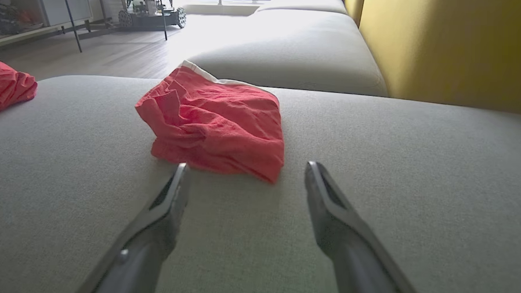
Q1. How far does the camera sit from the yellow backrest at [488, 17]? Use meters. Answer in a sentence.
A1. The yellow backrest at [488, 17] is at a depth of 0.506 meters.

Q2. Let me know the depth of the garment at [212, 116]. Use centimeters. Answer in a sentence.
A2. The depth of the garment at [212, 116] is 29.9 centimeters.

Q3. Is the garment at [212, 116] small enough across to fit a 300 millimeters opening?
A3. Yes.

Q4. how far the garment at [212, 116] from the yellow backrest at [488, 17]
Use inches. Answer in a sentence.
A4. A straight line from the garment at [212, 116] to the yellow backrest at [488, 17] would be 22.1 inches long.

